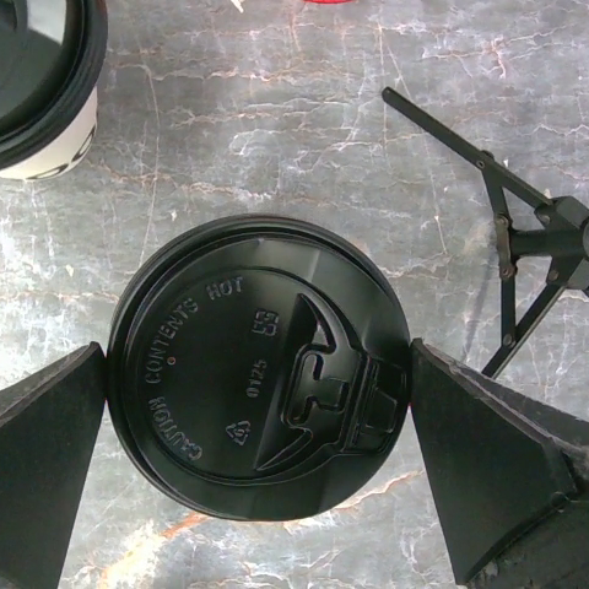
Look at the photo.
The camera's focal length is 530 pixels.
Say whether the black lid at column 258, row 346 is less than 26mm from the pincer tips.
Yes.
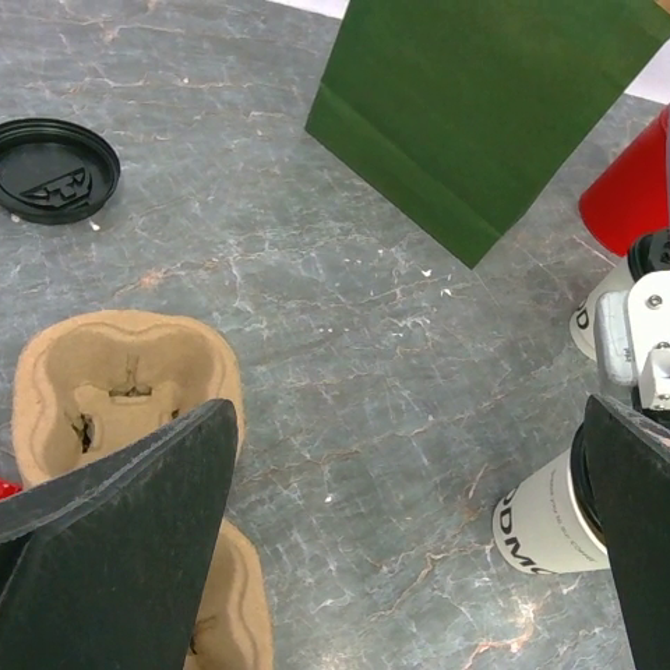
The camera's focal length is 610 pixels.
Say whether the white paper cup at column 547, row 540 is less than 540mm from the pincer tips.
Yes.
